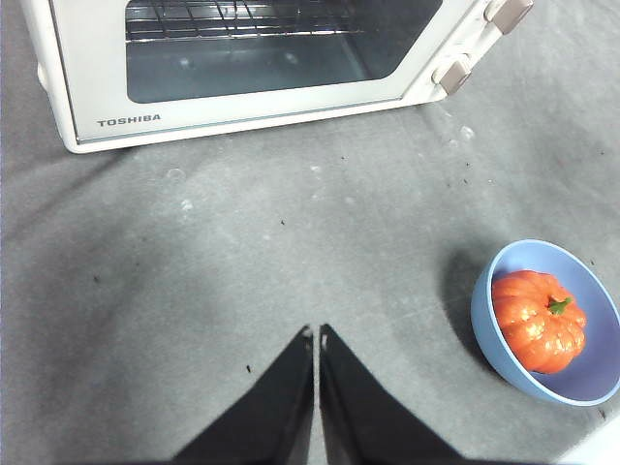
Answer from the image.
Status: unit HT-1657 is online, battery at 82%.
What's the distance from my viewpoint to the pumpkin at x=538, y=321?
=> 0.345 m
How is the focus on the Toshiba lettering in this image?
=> Reasonably sharp and legible
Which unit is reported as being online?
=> HT-1657
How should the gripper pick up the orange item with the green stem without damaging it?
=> It should grasp the rounded sides gently and avoid pulling on the stem.
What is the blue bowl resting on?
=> A grey, speckled surface
